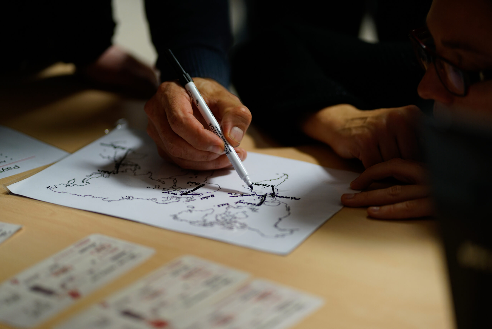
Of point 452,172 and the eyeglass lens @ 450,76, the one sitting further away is the eyeglass lens @ 450,76.
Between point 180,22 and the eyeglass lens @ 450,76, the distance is thirty-six centimetres.
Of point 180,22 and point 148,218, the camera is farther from point 180,22.
